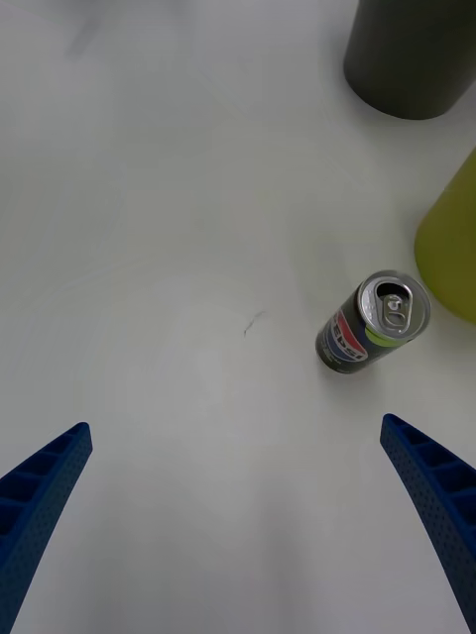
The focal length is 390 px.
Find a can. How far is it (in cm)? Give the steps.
Position in the image: (382, 313)
Opposite edges: (348, 299), (396, 348)
Size in the image = √((396 − 348)² + (348 − 299)²) = 69 px
Real size ≈ 4.7 cm
Distance from the camera = focal length × real size ÷ size in the image = 390 × 4.7 ÷ 69 = 26.6 cm
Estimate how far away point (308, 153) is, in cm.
43.4
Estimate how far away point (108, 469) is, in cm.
29.0
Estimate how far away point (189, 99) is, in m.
0.436
